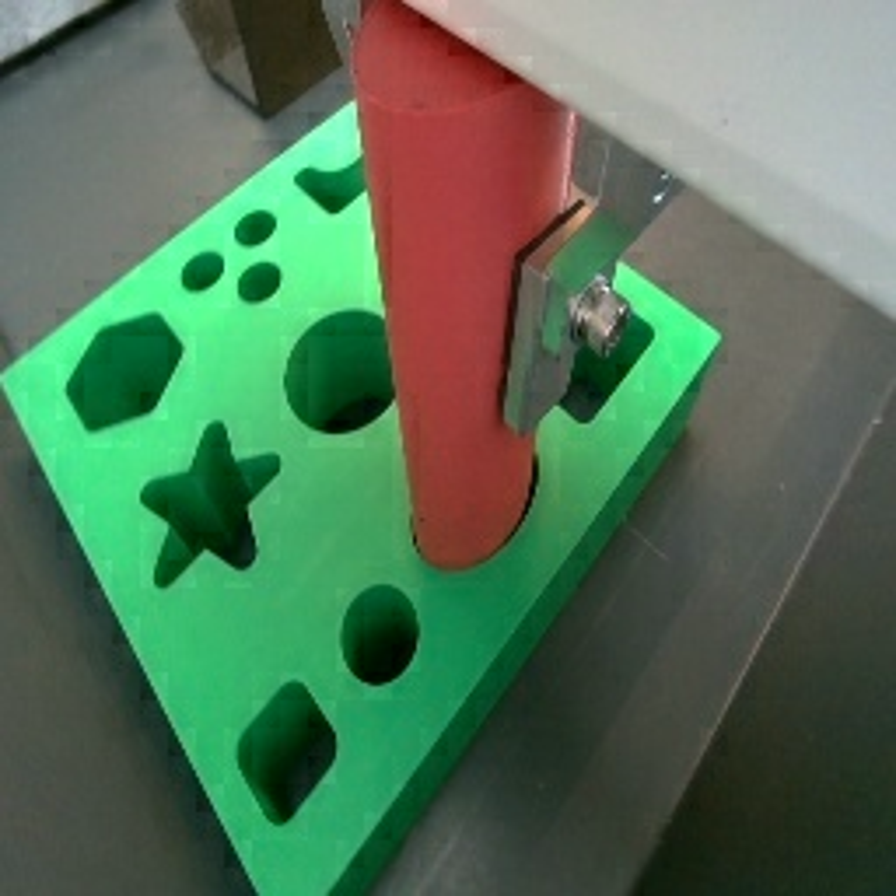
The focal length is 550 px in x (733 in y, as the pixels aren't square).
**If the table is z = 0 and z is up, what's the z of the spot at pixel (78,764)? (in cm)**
about 3.7 cm

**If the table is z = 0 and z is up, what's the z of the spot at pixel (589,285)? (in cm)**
about 15.0 cm

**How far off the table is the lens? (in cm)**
about 22.8 cm

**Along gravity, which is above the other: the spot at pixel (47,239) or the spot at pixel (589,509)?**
the spot at pixel (589,509)

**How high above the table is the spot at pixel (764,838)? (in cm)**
about 4.4 cm

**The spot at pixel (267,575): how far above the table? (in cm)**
about 4.9 cm

